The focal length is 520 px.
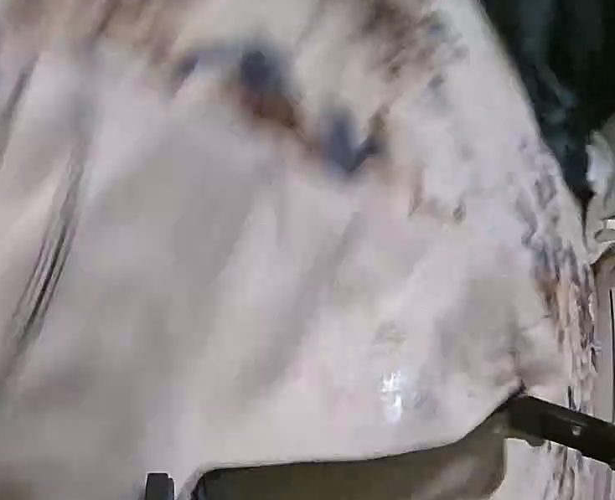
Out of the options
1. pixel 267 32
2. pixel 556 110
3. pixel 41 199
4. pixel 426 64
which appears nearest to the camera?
pixel 41 199

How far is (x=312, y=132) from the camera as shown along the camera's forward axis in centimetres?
26.3

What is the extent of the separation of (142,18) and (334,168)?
12.0cm

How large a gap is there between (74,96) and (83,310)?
0.087 metres

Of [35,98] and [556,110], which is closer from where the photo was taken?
[35,98]

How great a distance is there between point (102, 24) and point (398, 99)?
203 millimetres

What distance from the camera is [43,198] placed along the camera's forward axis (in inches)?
5.33

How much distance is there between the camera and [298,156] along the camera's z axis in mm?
250

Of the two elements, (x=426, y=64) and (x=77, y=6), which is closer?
(x=77, y=6)

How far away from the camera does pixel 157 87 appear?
200 millimetres

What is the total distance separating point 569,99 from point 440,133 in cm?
35.1

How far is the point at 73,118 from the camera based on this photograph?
0.157 meters

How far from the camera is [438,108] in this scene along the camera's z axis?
1.234ft

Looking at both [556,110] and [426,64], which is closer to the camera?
[426,64]

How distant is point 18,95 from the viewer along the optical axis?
0.158 meters

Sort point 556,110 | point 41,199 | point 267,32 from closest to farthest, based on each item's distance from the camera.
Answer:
point 41,199
point 267,32
point 556,110

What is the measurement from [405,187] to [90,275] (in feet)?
0.721

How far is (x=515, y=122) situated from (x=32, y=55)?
468mm

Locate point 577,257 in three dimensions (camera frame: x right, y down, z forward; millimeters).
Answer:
(347, -7, 597)

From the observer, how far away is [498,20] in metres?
0.532

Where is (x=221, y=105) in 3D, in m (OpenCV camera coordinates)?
(-0.035, -0.064, 0.221)

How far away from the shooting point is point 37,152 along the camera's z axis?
144 mm

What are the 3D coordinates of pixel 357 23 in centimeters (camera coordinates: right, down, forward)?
(4.0, -15.2, 32.5)
